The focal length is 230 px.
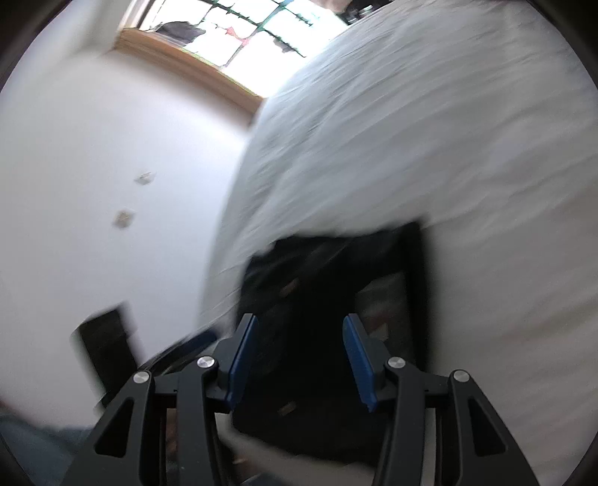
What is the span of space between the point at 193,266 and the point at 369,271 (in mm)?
1273

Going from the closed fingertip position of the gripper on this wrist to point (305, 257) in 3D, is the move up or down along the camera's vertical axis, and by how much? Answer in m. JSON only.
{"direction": "up", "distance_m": 0.037}

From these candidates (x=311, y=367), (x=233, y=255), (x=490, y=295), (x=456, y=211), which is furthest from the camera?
(x=233, y=255)

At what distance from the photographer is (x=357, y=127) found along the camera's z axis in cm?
34.1

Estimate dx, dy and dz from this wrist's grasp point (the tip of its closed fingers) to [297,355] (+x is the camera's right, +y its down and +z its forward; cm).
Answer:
(-0.4, 7.4, 11.6)

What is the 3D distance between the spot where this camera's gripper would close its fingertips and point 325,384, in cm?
11.9

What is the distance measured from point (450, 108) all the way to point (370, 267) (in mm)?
249

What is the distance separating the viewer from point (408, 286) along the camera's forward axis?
0.182 m

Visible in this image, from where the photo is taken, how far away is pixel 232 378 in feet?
0.238

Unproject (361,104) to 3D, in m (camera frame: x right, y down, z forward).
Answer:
(0.119, -0.300, 0.361)

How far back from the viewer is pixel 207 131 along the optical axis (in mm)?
1650

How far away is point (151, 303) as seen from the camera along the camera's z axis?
1010 millimetres

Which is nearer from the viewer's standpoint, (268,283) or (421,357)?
(421,357)

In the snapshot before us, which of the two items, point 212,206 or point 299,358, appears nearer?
point 299,358

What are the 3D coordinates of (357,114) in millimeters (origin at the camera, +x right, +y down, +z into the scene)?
(106, -268, 359)

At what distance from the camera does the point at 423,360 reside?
147mm

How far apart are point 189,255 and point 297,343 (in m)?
1.225

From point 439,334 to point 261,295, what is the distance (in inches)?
9.72

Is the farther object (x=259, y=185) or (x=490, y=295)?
(x=259, y=185)

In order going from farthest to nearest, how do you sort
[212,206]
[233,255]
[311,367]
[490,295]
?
[212,206]
[233,255]
[311,367]
[490,295]

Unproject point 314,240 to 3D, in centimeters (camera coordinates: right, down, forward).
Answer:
(1.8, -2.3, 30.0)

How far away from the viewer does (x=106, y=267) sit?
0.863 metres

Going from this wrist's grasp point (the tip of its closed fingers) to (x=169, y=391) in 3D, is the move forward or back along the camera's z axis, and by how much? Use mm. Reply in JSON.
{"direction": "back", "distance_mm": 65}

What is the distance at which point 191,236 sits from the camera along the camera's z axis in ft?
4.342

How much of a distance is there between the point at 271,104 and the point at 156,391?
115.3 centimetres

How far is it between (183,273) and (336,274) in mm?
1205

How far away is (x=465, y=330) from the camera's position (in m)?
0.139
